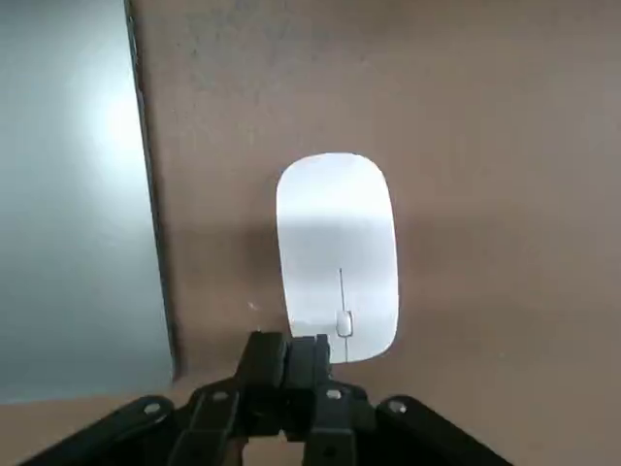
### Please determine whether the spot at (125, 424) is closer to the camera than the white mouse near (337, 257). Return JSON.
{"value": true}

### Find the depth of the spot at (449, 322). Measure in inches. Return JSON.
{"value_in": 8.4}

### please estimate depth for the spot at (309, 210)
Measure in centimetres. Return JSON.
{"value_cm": 19.0}

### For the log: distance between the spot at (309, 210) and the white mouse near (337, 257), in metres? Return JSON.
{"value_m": 0.028}

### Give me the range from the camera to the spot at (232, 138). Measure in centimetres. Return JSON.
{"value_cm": 19.4}

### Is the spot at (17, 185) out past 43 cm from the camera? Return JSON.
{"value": false}

